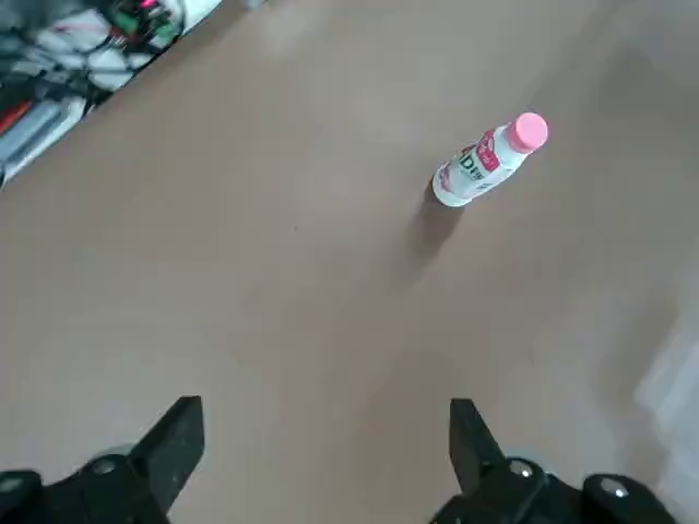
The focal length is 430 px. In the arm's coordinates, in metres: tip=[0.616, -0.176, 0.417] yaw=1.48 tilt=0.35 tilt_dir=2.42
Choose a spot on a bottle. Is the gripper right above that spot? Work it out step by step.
Bottle: at (475, 171)
Where the gripper would land: (283, 354)
Gap right in the image ≈ 0.225 m
Gap up in the image ≈ 0.223 m
Image right, in the arm's axes = (cos(yaw), sin(yaw)) = (cos(1.48), sin(1.48)) = (0.091, 0.996)
Image up, in the arm's axes = (-sin(yaw), cos(yaw)) = (-0.996, 0.091)
Move = gap right × image right + gap up × image up = 0.225 × (0.091, 0.996) + 0.223 × (-0.996, 0.091) = (-0.202, 0.244) m
Goal = tip + move = (0.616, -0.176) + (-0.202, 0.244) = (0.414, 0.068) m
Length of the move = √((-0.202)² + 0.244²) = 0.317 m
Lined up (within 0.02 m)? 0.317 ≥ 0.02, so no
